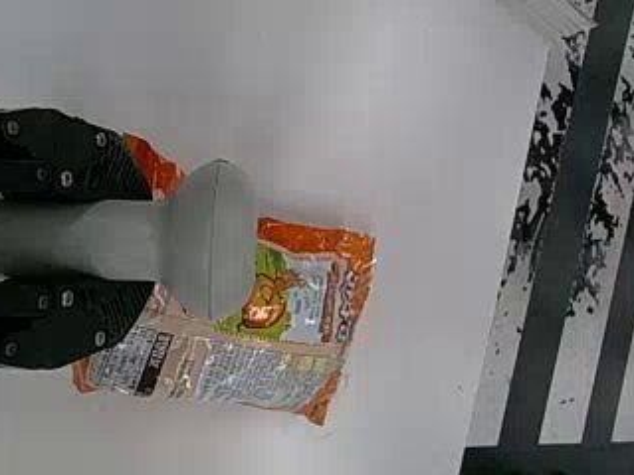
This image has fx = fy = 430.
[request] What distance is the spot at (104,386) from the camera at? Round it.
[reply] 0.24 metres
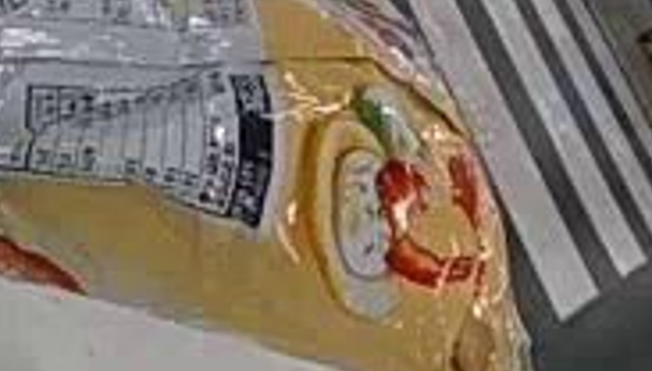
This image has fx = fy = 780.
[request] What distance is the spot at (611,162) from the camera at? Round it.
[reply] 4.48 metres
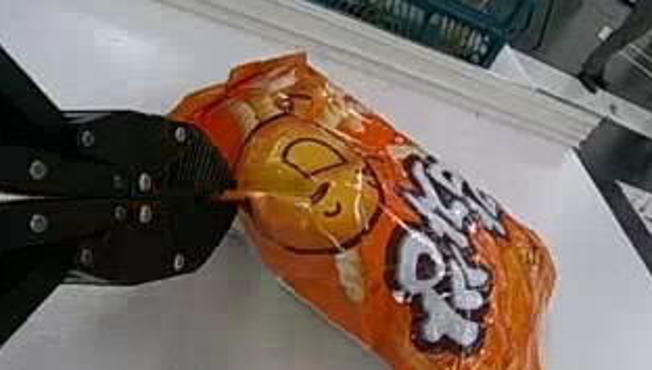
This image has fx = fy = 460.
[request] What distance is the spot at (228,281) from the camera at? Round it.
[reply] 0.23 metres
